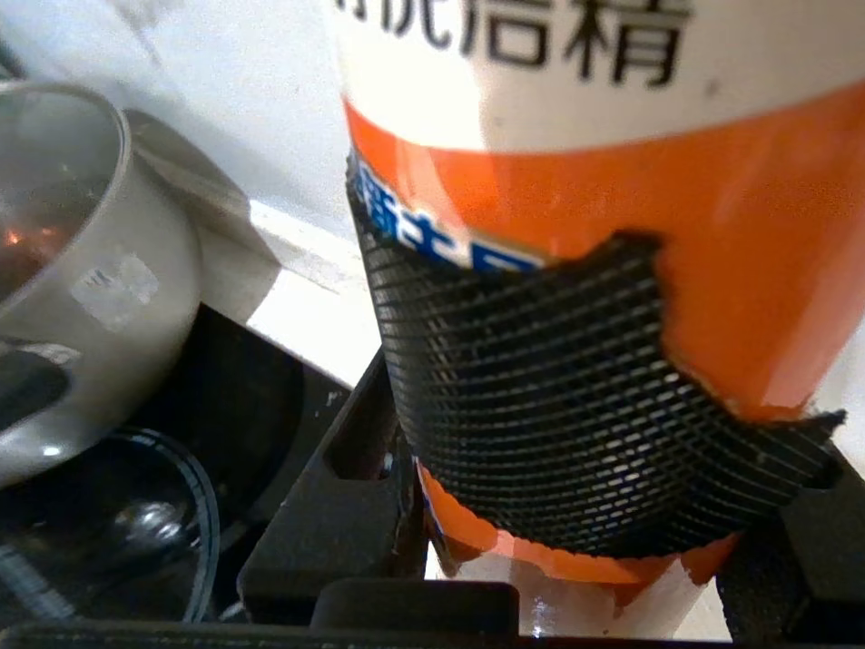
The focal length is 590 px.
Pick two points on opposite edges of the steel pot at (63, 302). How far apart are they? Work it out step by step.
Actual span ≈ 22.9 cm
Opposite edges: (63, 85), (63, 460)
Apparent span = 460 − 85 = 375 px
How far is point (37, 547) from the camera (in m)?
0.319
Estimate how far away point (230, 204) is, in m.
0.406
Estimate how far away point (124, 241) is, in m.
0.315
